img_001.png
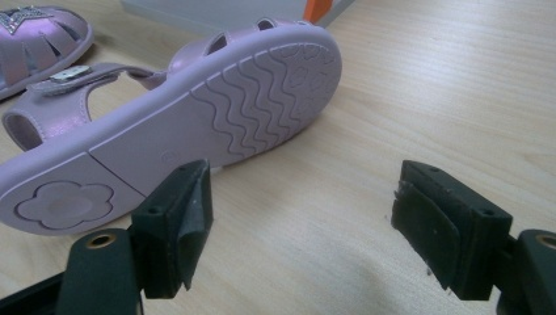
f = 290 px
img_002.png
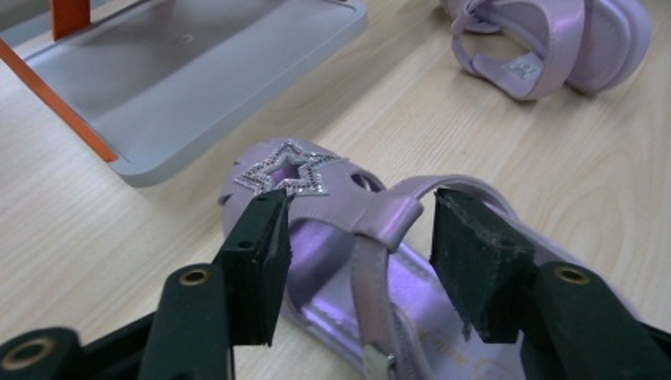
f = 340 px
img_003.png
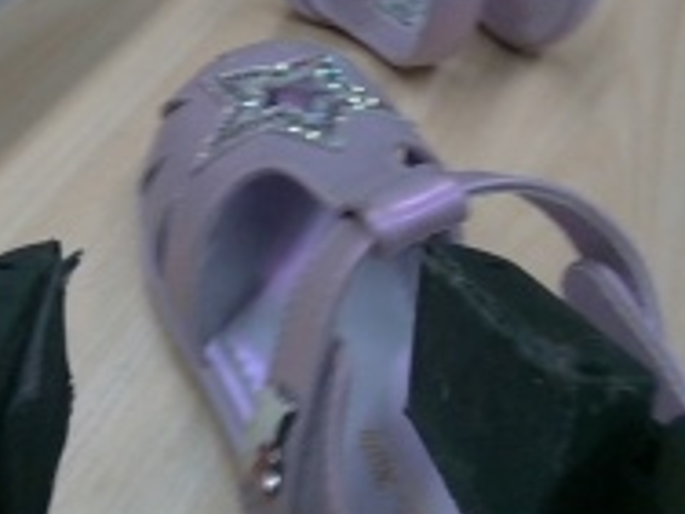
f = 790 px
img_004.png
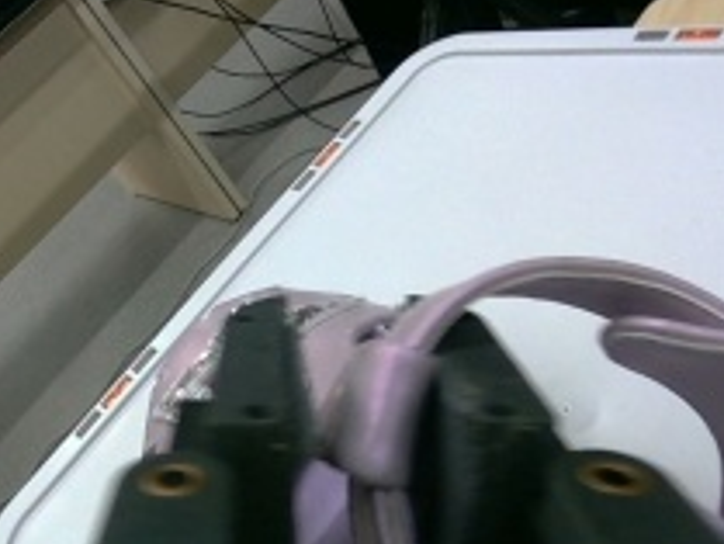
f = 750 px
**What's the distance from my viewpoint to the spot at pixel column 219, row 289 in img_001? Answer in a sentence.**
I'd estimate 126 mm.

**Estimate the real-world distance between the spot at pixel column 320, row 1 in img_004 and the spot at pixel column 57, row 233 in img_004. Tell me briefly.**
Just about 1078 mm.

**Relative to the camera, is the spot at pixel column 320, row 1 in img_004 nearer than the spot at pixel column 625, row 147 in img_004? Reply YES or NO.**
NO.

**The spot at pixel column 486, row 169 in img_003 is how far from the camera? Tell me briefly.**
238 mm from the camera.

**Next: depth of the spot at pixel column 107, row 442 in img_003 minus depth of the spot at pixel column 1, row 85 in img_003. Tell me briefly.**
Just about -72 mm.

